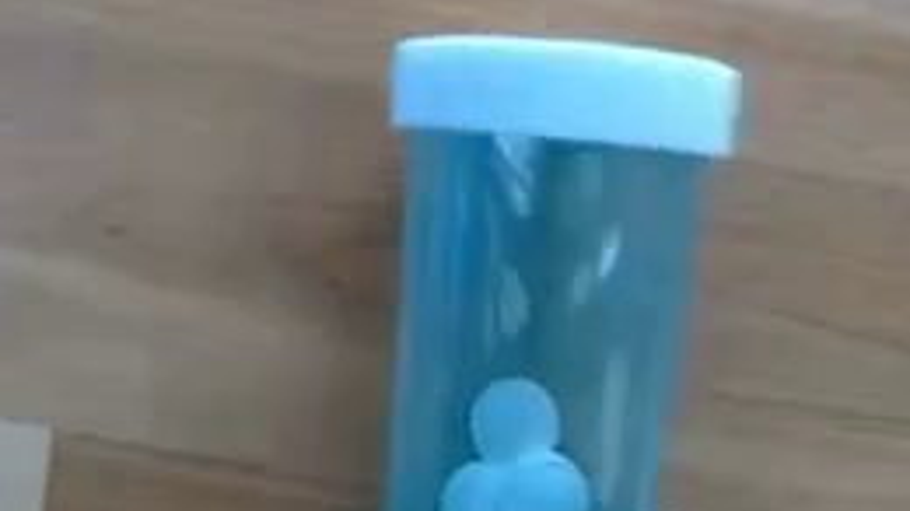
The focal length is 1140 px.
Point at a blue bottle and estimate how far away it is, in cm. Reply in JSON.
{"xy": [568, 131], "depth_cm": 8.2}
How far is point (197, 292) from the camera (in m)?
0.105
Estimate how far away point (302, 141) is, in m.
0.103
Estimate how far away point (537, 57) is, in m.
0.081
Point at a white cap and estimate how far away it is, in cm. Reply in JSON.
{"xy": [484, 82], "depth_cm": 8.2}
